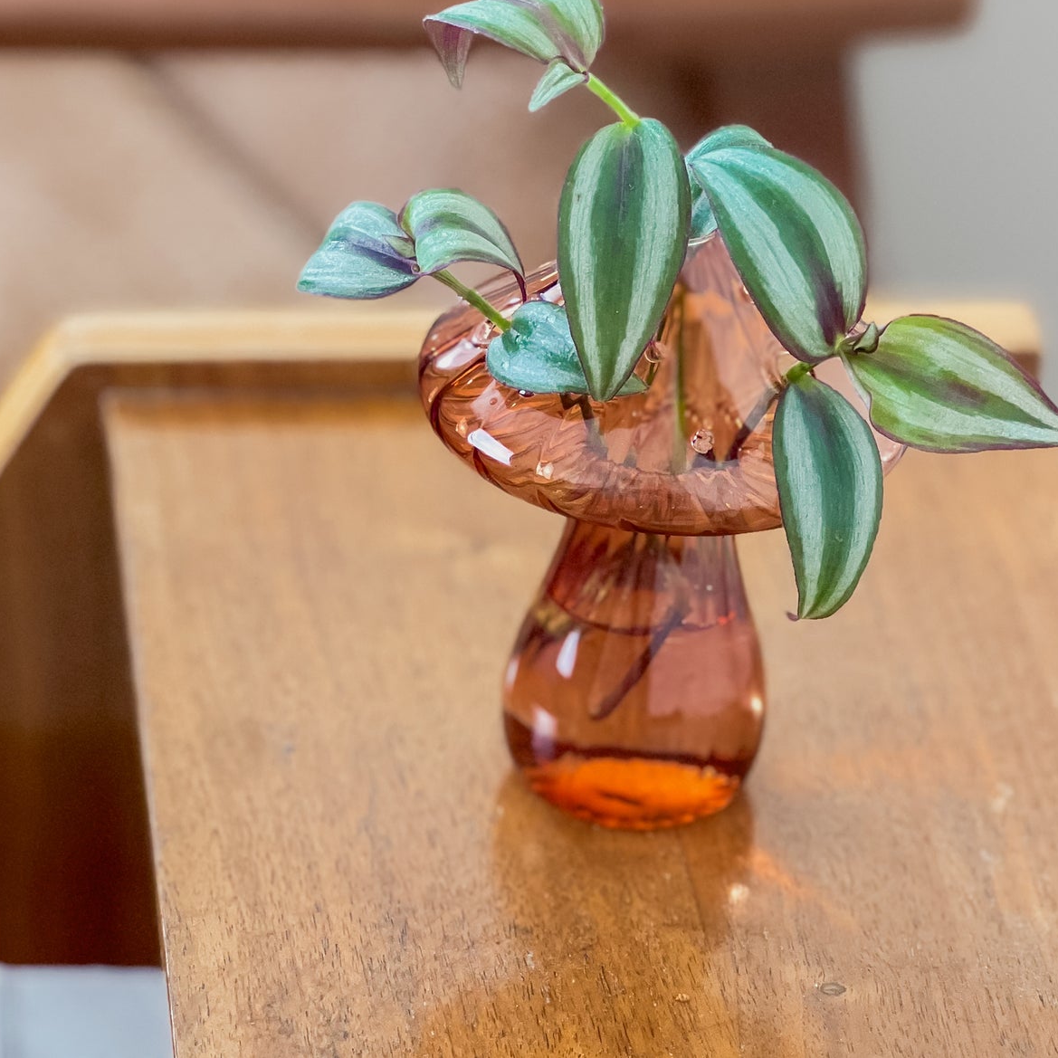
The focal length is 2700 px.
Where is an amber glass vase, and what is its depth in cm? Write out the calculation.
Position in the image: (635, 551)
Endpoints: (641, 828), (693, 247)
Size in pixels = √((693 − 641)² + (828 − 247)²) = 583 px
Physical size ≈ 12.7 cm
Distance from the camera = focal length × physical size / size in pixels = 2700 × 12.7 / 583 = 58.8 cm
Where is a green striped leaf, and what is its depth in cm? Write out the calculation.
Position in the image: (620, 246)
Endpoints: (602, 397), (638, 123)
Size in pixels = √((638 − 602)² + (397 − 123)²) = 276 px
Physical size ≈ 5.0 cm
Distance from the camera = focal length × physical size / size in pixels = 2700 × 5.0 / 276 = 48.9 cm
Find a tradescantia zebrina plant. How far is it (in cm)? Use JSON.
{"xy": [643, 266], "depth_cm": 48.5}
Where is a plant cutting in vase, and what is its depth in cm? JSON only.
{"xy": [664, 412], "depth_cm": 56.9}
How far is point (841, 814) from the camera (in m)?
0.61
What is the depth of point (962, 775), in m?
0.62
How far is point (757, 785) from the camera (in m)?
0.62
